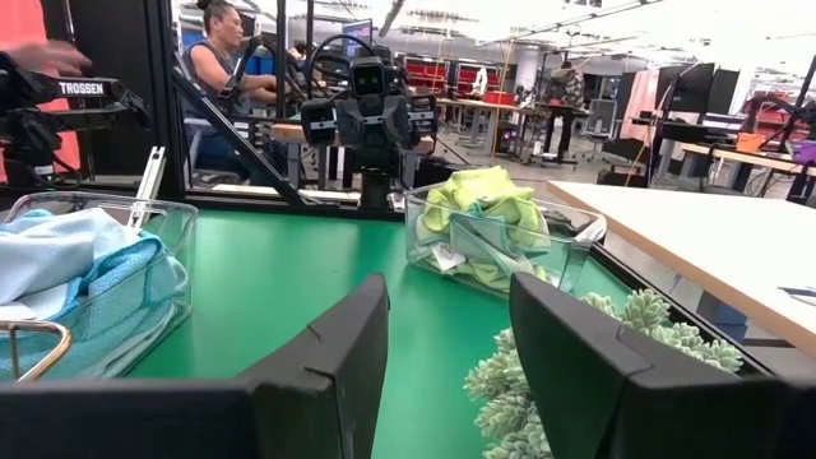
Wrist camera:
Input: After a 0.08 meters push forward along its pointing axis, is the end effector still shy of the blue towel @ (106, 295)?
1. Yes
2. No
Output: 1. Yes
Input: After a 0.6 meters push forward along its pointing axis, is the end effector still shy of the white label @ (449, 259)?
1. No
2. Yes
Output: 1. No
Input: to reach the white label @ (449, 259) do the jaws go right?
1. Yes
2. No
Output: 1. Yes
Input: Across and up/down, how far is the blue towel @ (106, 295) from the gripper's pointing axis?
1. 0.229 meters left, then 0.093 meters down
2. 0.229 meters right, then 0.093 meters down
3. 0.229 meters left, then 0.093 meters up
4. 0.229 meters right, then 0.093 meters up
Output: 1. 0.229 meters left, then 0.093 meters down
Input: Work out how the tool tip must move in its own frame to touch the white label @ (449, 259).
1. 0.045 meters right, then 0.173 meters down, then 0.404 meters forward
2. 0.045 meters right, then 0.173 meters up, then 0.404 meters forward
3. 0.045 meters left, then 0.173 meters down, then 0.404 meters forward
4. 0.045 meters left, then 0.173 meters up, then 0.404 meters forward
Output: 1. 0.045 meters right, then 0.173 meters down, then 0.404 meters forward
